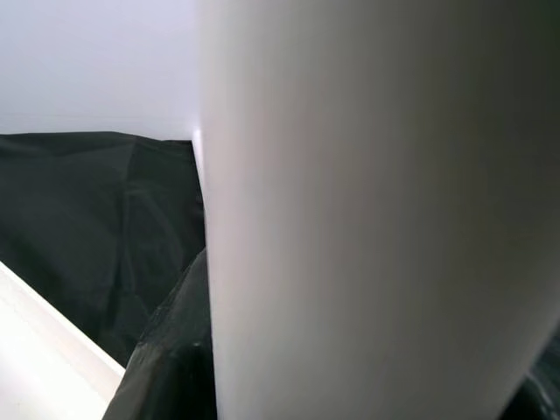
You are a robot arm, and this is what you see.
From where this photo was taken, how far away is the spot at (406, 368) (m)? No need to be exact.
Looks like 0.06 m.
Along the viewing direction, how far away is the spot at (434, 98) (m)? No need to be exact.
Approximately 0.05 m.
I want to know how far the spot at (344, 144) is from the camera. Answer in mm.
55 mm from the camera.
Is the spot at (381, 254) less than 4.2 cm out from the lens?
no
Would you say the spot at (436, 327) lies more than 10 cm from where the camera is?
no
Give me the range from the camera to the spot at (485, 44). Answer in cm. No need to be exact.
I'd estimate 5 cm.
